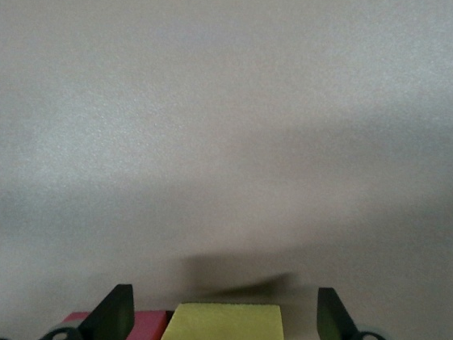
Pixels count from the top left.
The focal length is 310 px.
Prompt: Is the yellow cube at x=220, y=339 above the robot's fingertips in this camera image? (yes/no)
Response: No.

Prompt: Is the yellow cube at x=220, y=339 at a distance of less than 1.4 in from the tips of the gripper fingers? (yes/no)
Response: Yes.

